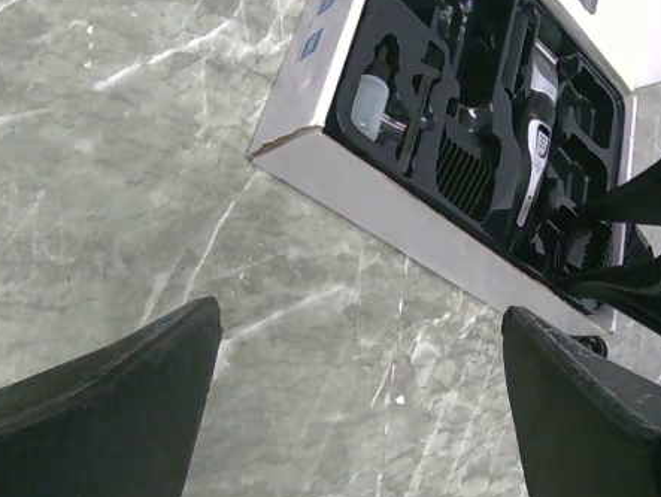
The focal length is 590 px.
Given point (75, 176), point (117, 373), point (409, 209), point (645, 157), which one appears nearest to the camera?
point (117, 373)

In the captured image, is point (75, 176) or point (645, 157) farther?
point (645, 157)

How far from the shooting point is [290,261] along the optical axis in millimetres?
310

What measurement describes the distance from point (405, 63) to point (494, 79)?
83 millimetres

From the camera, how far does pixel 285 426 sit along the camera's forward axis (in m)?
0.297

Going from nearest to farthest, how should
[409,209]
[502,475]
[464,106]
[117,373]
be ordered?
[117,373]
[409,209]
[464,106]
[502,475]

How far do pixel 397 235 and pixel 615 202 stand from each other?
14.2 centimetres

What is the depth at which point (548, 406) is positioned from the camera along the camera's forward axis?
10.8 cm

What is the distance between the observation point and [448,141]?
1.070ft

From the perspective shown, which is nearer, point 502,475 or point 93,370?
point 93,370

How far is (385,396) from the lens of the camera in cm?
33.9

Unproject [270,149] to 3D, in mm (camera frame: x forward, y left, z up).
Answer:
(285, 28, 48)

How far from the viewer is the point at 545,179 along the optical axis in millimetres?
389

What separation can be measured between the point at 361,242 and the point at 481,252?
0.069 meters

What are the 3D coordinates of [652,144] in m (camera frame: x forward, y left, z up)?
(0.607, -0.353, 0.115)

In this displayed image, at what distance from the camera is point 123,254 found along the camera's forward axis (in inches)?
10.24

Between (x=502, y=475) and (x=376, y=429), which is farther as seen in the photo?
(x=502, y=475)

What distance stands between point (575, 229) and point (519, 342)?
28.1cm

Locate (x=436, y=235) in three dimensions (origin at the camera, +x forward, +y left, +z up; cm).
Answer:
(32.4, -6.0, 0.8)

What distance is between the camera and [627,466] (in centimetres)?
7.2

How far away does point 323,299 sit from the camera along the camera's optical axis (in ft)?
1.050

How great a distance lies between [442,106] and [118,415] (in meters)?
0.262

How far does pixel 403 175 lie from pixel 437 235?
0.049 m
